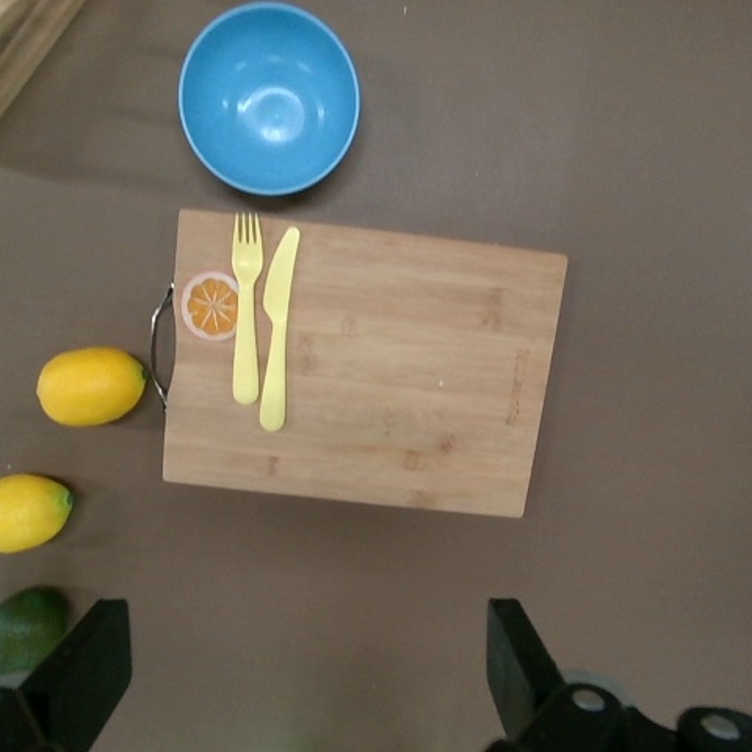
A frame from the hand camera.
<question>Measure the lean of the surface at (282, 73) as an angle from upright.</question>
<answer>72 degrees</answer>
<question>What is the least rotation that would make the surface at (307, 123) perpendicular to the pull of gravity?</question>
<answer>18 degrees</answer>
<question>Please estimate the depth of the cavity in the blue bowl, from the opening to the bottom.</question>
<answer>38 mm</answer>
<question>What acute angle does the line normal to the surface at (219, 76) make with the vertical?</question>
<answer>43 degrees</answer>
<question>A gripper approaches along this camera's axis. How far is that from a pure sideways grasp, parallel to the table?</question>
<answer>80 degrees</answer>
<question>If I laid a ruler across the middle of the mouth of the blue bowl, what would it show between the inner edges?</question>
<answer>128 mm</answer>
